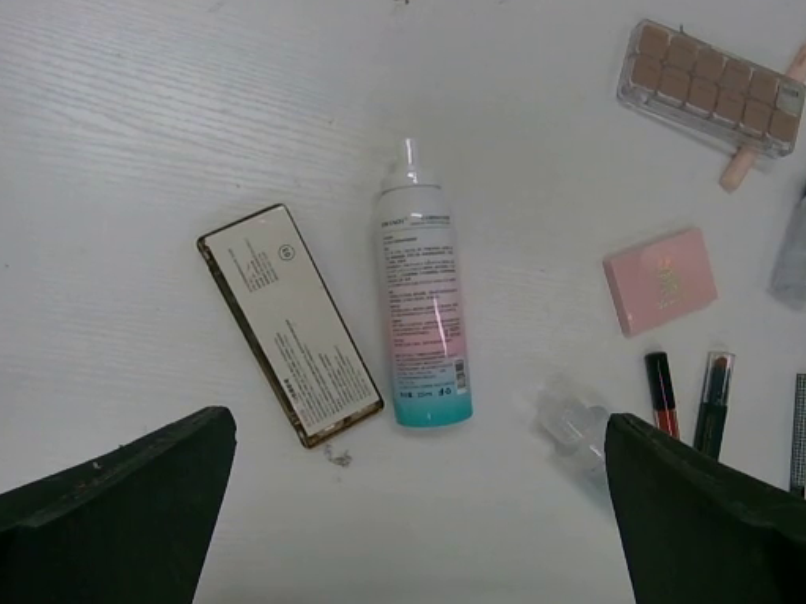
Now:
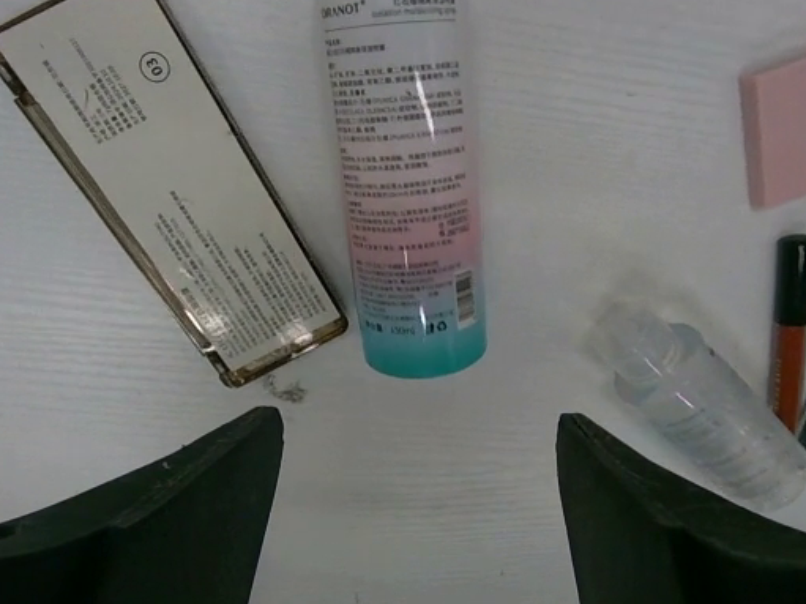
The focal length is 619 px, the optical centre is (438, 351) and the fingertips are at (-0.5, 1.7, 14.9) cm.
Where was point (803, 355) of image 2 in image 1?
[677, 431]
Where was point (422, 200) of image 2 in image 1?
[435, 316]
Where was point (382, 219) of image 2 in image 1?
[413, 327]
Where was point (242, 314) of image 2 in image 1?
[319, 397]
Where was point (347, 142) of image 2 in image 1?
[394, 287]
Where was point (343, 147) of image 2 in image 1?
[391, 290]
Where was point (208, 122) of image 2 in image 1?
[311, 281]
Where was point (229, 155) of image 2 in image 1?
[321, 300]
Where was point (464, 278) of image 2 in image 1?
[459, 363]
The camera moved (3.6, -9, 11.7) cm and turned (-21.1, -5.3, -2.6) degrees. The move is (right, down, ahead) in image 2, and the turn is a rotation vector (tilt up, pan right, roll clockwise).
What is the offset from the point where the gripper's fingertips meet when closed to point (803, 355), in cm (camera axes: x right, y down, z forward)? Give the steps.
Same point in image 1: (677, 431)
Lens distortion: small
Corrected for the turn = (677, 431) rotated by (21.1, 5.3, 2.6) degrees = (752, 211)
Disparity in y = 211 - 355 = -144 px
Pixels from centre = 211 - 351 = -140 px
Depth = (focal length * move down - pixels from centre * move ahead) / disparity = (619 * (-9) - (-140) * 11.7) / (-144) = (-5571 - (-1638)) / (-144) = -3933 / (-144) = 27.3 cm
Right of the camera: about 16.3 cm
Down from the camera: about 0.2 cm
From the fingertips = (right, down, depth) - fingertips = (16.3, 0.2, 27.3) - (-0.5, 1.7, 14.9) = (16.8, -1.5, 12.4) cm
Between the fingers? no
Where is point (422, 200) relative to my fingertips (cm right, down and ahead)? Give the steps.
Same point in image 1: (435, 316)
Lens distortion: small
Corrected for the turn = (435, 316) rotated by (21.1, 5.3, 2.6) degrees = (503, 72)
Disparity in y = 72 - 200 = -128 px
Pixels from centre = 72 - 351 = -279 px
Depth = (focal length * move down - pixels from centre * move ahead) / disparity = (619 * (-9) - (-279) * 11.7) / (-128) = (-5571 - (-3264.3)) / (-128) = -2306.7 / (-128) = 18.0 cm
Right of the camera = (x - centre x) * depth / focal length = (422 - 438) * 18.0 / 619 = -0.5 cm
Down from the camera = (y - centre y) * depth / focal length = (200 - 351) * 18.0 / 619 = -4.4 cm
From the fingertips = (right, down, depth) - fingertips = (-0.5, -4.4, 18.0) - (-0.5, 1.7, 14.9) = (0.0, -6.1, 3.1) cm
Between the fingers? no
